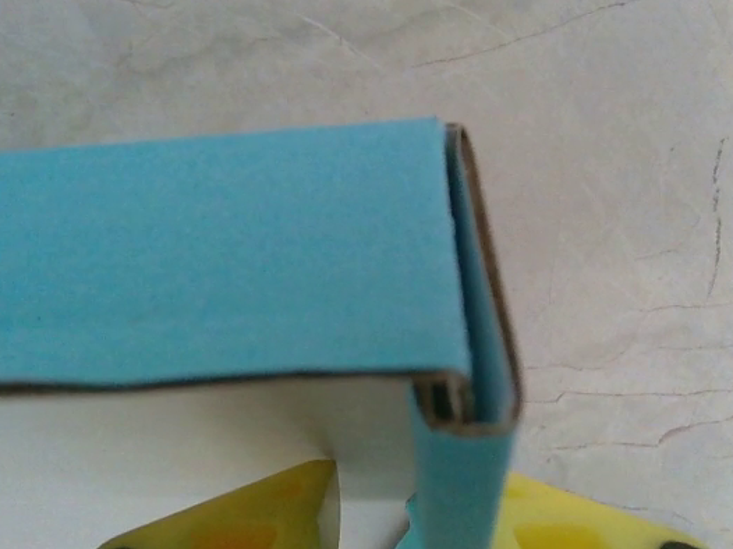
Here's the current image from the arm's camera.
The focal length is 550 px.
Does the surface at x=644, y=496 sit beyond the 70 millimeters mark from the camera? (yes/no) Answer: yes
Does the surface at x=395, y=99 sit beyond the 80 millimeters mark from the camera? (yes/no) Answer: yes
Does the surface at x=167, y=63 sit beyond the 350 millimeters mark from the camera? (yes/no) Answer: no
Does the surface at x=563, y=197 sit beyond the 250 millimeters mark from the camera? (yes/no) Answer: no
Does the surface at x=616, y=516 sit beyond the 200 millimeters mark from the camera? (yes/no) Answer: no
